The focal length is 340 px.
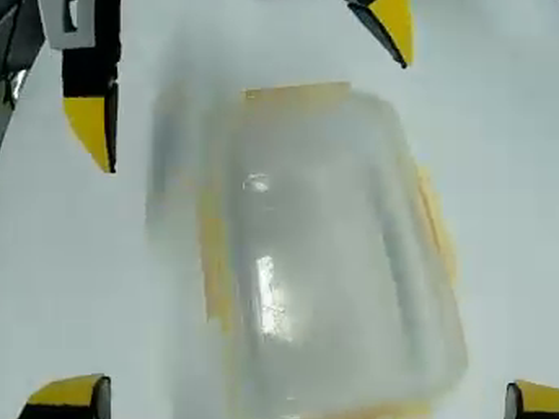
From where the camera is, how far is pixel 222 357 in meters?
0.205

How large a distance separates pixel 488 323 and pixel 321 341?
4.91 inches

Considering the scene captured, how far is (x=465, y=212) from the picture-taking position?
0.797 ft

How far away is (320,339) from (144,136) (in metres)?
0.215

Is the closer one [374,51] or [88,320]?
[88,320]

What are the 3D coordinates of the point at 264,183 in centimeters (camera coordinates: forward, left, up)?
(25.4, 1.1, 1.9)

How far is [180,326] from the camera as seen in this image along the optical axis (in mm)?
213

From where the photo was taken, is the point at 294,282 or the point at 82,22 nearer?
the point at 82,22

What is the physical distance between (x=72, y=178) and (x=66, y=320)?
4.76 inches

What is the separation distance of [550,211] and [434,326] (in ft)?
0.542

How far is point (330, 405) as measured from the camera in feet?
0.628

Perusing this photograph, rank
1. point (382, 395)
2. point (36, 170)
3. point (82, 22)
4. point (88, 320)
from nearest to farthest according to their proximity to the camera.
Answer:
point (82, 22) → point (382, 395) → point (88, 320) → point (36, 170)

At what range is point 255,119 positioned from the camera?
0.279m

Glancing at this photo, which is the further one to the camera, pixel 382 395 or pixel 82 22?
pixel 382 395

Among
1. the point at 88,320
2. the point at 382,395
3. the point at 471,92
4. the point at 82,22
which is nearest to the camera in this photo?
the point at 82,22

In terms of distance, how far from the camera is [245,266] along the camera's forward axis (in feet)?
0.751

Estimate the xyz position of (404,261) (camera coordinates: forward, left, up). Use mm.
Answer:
(229, -88, -37)

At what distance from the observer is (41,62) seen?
13.11 inches

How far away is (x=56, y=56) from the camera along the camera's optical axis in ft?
1.101

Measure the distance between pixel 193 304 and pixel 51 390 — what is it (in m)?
0.142

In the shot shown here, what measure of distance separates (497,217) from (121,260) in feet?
0.972

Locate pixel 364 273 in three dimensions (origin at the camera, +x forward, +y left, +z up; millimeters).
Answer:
(226, -57, -43)

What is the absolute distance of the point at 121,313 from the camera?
0.216m
